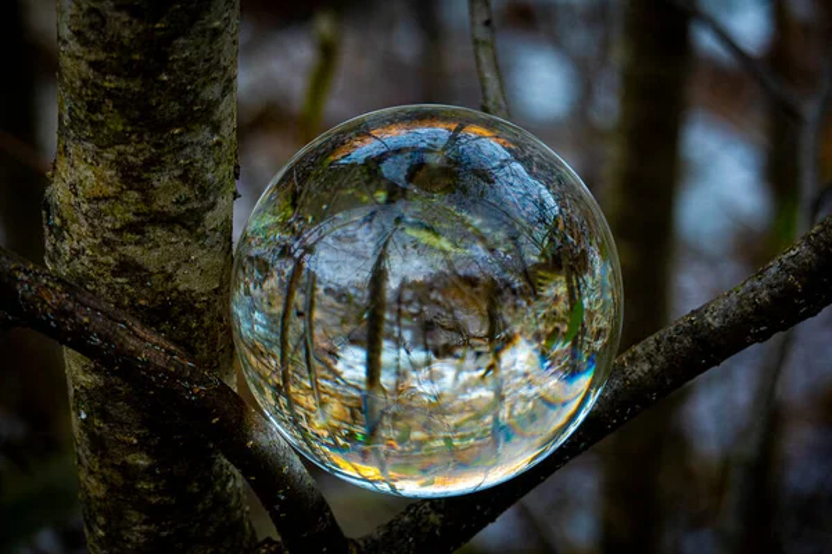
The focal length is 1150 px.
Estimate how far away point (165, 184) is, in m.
0.24
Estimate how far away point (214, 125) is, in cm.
24.2
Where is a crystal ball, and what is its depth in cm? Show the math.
Location: (426, 299)
Edge pixels: (379, 490), (473, 111)
Apparent span = √((473 − 379)² + (490 − 111)²) = 390 px
Physical span ≈ 8.0 cm
Distance from the camera = focal length × physical span ÷ apparent span = 1150 × 8.0 ÷ 390 = 23.6 cm
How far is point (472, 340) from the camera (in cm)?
23.2
